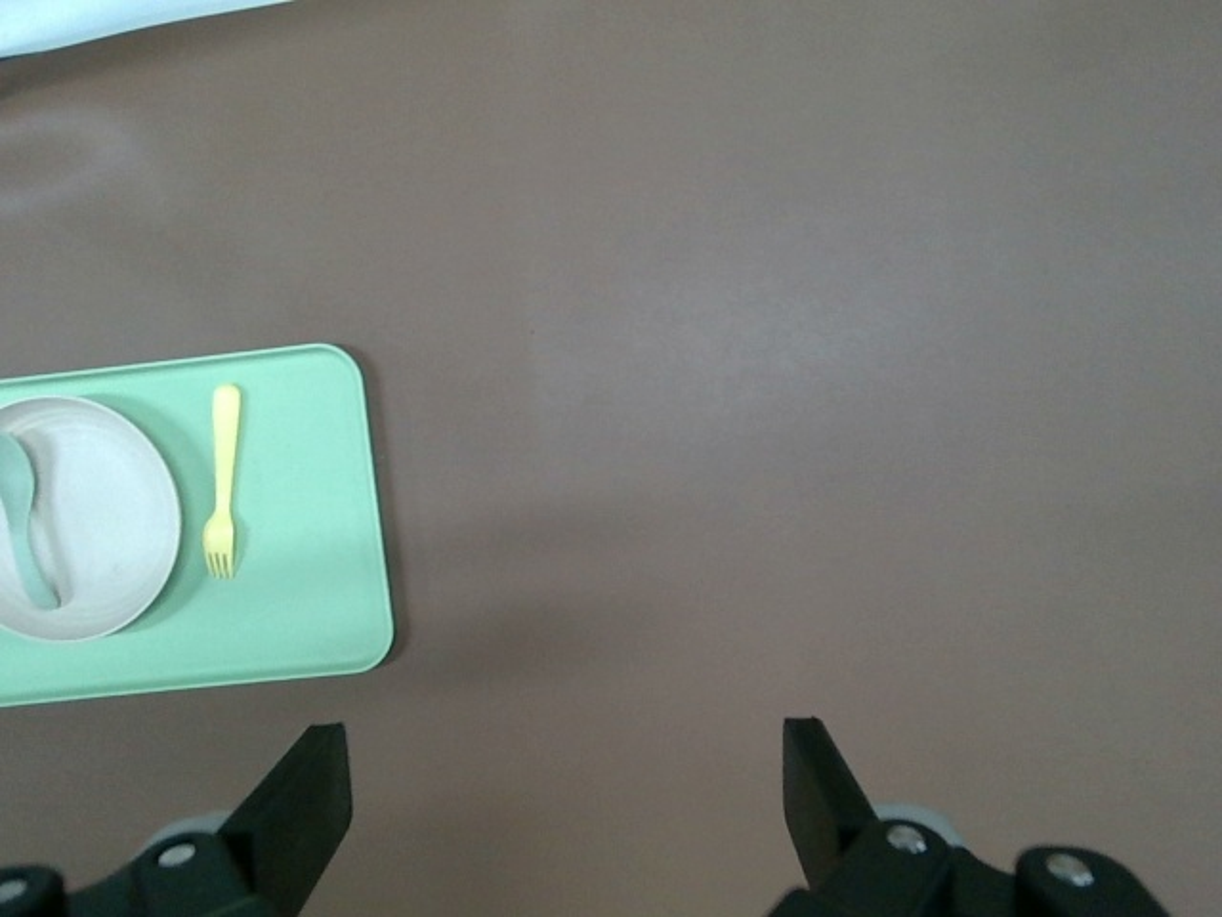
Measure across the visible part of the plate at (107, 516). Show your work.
Real span ≈ 19.2 cm
Edge pixels: (90, 402), (90, 637)
Span in the image = 637 - 402 = 235 px
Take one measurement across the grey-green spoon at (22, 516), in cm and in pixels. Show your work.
Real span ≈ 14.2 cm
Edge pixels: (7, 435), (40, 607)
Span in the image = sqrt((40 - 7)^2 + (607 - 435)^2) = 175 px
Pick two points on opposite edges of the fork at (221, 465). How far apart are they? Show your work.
Real span ≈ 15.6 cm
Edge pixels: (217, 577), (224, 385)
Span in the image = sqrt((224 - 217)^2 + (577 - 385)^2) = 192 px
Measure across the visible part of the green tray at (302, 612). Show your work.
Real span ≈ 26.8 cm
Edge pixels: (168, 362), (199, 687)
Span in the image = sqrt((199 - 168)^2 + (687 - 362)^2) = 326 px
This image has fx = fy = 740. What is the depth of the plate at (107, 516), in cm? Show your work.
Distance = focal length * real span / span in the image = 740 * 19.2 / 235 = 60.5 cm
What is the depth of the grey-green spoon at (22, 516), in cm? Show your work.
Distance = focal length * real span / span in the image = 740 * 14.2 / 175 = 60.0 cm
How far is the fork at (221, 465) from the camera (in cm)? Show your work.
Distance = focal length * real span / span in the image = 740 * 15.6 / 192 = 60.1 cm
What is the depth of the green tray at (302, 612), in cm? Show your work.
Distance = focal length * real span / span in the image = 740 * 26.8 / 326 = 60.8 cm
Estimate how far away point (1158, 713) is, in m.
0.580
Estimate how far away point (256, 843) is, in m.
0.113
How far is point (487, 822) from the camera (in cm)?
60.5
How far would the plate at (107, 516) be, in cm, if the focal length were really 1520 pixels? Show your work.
Distance = focal length * real span / span in the image = 1520 * 19.2 / 235 = 124.2 cm
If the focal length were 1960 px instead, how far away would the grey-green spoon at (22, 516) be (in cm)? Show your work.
Distance = focal length * real span / span in the image = 1960 * 14.2 / 175 = 159.0 cm
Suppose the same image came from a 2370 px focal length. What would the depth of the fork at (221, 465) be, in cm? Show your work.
Distance = focal length * real span / span in the image = 2370 * 15.6 / 192 = 192.6 cm
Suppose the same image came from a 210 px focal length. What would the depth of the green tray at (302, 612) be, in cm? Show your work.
Distance = focal length * real span / span in the image = 210 * 26.8 / 326 = 17.3 cm
